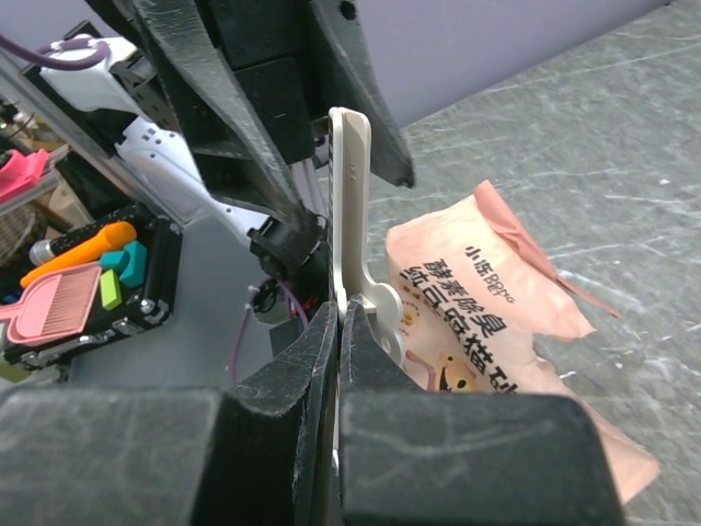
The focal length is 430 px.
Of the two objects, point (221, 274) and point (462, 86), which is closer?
point (221, 274)

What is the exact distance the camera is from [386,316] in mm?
149

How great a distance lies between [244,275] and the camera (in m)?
0.704

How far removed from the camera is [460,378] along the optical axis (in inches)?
14.96

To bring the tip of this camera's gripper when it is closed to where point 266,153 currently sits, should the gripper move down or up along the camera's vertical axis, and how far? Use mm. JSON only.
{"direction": "up", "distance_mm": 56}

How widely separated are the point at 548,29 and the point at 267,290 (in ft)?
2.171

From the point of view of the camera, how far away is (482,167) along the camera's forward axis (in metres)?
0.663

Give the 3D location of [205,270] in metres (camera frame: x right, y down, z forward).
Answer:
(-0.266, 0.016, 0.746)

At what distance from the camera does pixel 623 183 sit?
1.835 feet

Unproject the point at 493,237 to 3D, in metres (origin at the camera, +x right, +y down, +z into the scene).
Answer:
(0.122, -0.021, 0.389)

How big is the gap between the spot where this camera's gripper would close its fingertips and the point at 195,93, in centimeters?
11.2

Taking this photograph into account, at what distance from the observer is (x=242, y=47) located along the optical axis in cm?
19.0

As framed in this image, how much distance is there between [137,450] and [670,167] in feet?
2.229

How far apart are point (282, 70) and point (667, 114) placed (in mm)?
624

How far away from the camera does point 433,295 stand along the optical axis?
14.50 inches

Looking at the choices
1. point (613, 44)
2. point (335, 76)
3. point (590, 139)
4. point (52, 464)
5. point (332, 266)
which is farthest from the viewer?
point (613, 44)

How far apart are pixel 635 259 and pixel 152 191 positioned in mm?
762

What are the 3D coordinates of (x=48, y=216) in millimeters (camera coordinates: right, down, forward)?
(-1017, -145, 1398)

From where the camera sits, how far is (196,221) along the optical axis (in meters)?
0.834

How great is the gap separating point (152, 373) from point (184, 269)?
193mm

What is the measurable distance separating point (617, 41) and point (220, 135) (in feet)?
2.588

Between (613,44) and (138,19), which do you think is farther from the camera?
(613,44)

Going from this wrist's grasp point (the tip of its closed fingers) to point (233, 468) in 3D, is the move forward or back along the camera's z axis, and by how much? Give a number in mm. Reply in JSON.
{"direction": "back", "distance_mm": 112}

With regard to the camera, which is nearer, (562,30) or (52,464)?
(52,464)

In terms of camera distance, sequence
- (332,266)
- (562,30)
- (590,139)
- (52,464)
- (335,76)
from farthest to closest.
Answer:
(562,30), (590,139), (335,76), (332,266), (52,464)

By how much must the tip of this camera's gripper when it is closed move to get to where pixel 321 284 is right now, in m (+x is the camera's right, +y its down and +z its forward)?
(-0.047, 0.015, 0.460)

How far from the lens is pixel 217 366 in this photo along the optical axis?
24.43 inches
